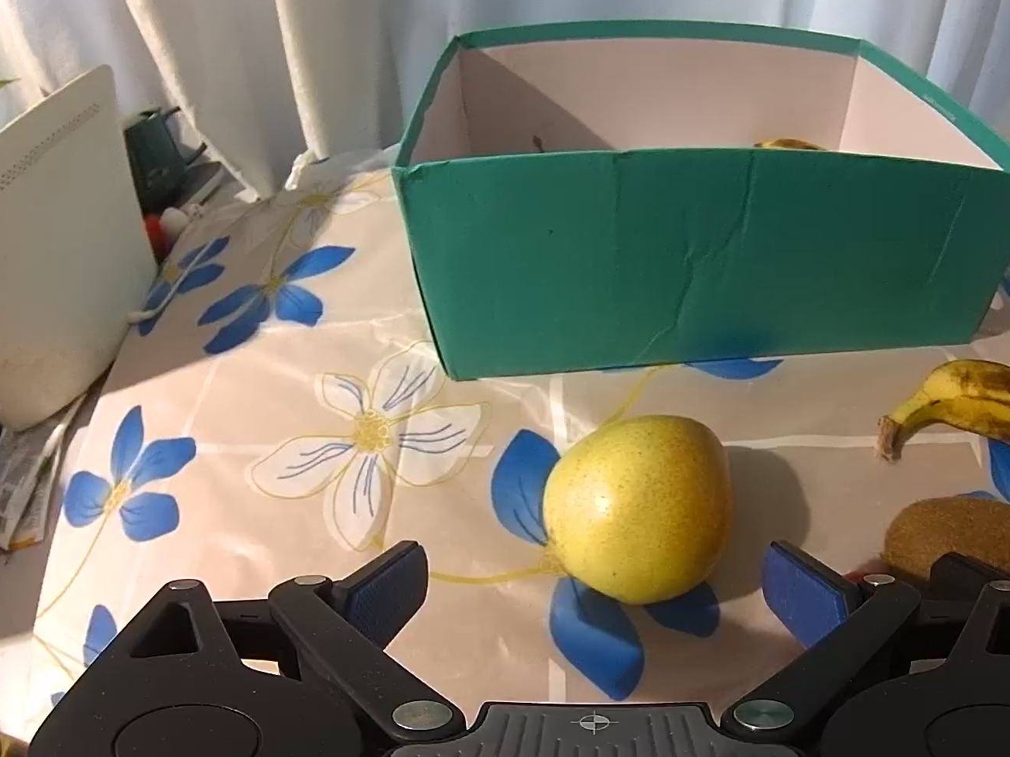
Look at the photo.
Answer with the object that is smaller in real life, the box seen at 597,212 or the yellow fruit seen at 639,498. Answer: the yellow fruit
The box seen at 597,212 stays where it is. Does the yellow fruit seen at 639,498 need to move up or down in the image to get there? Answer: up
